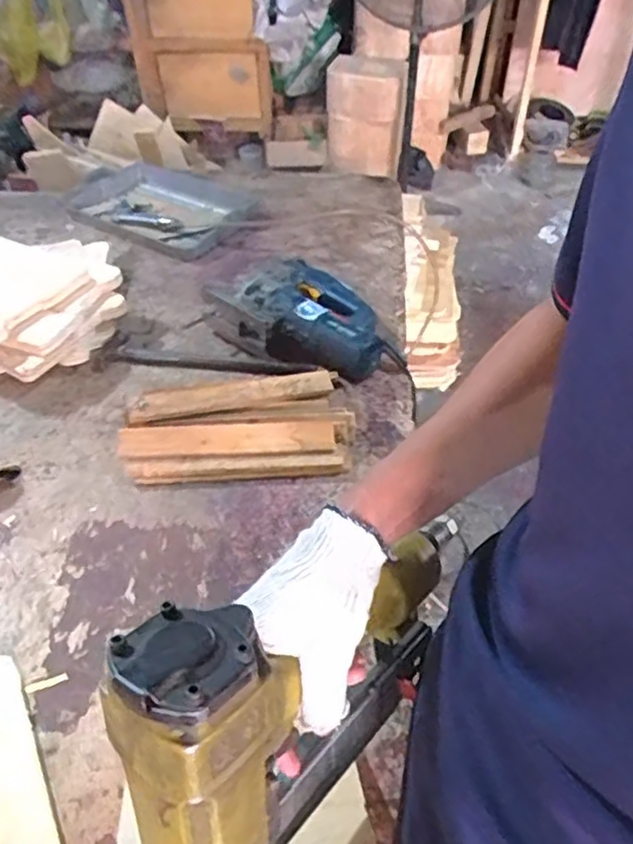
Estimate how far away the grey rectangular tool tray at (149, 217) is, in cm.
124.6
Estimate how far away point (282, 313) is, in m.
0.921
